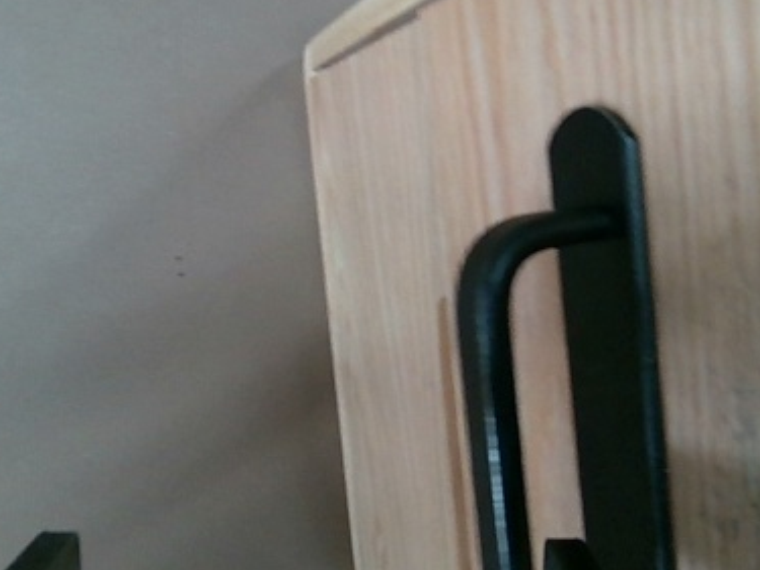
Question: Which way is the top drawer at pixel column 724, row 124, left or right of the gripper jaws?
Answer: right

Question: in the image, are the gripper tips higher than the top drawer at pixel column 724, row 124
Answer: no

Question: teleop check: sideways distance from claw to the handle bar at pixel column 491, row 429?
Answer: 1.4 in to the right

